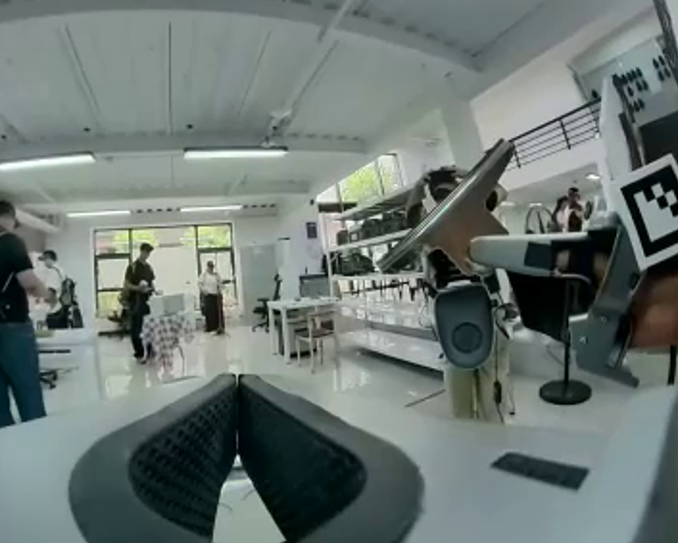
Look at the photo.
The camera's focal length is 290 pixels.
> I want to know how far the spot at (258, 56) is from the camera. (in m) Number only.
1.863
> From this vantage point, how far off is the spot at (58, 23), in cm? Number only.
71.6
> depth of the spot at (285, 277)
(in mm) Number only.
5389
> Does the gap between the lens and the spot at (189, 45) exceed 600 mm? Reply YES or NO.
YES
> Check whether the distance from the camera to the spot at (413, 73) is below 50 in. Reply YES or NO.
NO
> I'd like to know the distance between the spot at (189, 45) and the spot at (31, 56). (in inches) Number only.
47.7
